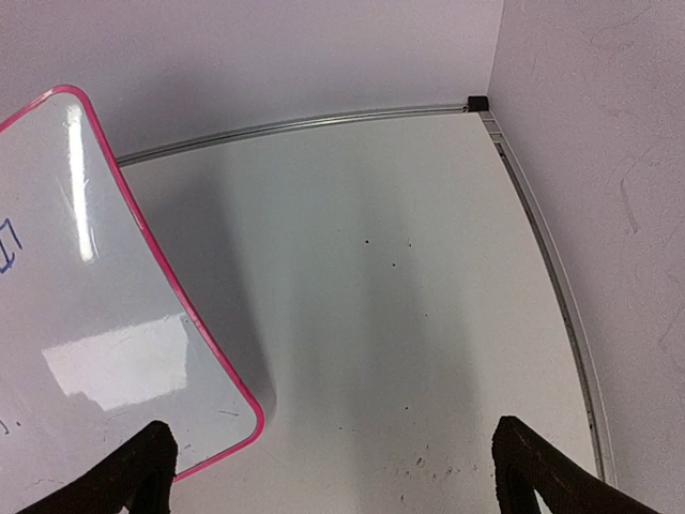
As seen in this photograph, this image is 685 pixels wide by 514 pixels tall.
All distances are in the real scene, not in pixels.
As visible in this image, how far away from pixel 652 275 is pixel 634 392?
0.100m

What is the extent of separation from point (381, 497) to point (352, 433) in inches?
2.33

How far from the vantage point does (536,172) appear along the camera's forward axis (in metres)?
0.380

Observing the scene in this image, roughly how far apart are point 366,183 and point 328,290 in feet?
0.452

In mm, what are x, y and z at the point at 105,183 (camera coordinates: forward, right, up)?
(206, -150, 48)

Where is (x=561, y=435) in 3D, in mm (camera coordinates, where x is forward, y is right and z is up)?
(249, 194, -152)

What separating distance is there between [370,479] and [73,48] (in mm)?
613

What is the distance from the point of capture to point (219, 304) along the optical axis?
0.352m

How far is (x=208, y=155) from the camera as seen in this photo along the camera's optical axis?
47.0 centimetres

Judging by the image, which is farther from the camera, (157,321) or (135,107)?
(135,107)

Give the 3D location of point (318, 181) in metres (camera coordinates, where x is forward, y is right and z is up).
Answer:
(0.420, -0.019, 0.087)

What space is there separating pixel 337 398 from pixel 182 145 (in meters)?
0.439

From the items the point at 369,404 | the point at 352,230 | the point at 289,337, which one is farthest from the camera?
the point at 352,230

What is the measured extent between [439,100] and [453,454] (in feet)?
1.518

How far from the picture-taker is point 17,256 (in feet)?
0.620

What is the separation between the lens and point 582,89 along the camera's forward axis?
0.261 m

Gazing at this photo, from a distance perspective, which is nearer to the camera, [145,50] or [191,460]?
[191,460]

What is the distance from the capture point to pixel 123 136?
50.6cm

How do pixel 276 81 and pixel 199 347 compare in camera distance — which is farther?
pixel 276 81

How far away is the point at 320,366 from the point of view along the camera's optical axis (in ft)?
1.017

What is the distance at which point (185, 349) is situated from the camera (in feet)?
0.776

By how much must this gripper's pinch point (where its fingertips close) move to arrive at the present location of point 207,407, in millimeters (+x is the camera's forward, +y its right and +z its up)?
(151, -96, -59)

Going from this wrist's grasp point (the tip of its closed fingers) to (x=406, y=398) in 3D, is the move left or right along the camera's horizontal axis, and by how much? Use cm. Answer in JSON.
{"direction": "right", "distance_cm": 5.7}

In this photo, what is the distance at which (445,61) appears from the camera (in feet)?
1.448

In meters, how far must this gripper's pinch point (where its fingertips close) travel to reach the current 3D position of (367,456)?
0.204

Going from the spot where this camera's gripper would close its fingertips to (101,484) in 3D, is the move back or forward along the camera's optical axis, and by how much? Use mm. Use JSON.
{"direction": "back", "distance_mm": 39}

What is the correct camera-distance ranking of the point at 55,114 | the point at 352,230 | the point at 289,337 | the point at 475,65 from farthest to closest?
the point at 475,65 → the point at 352,230 → the point at 289,337 → the point at 55,114
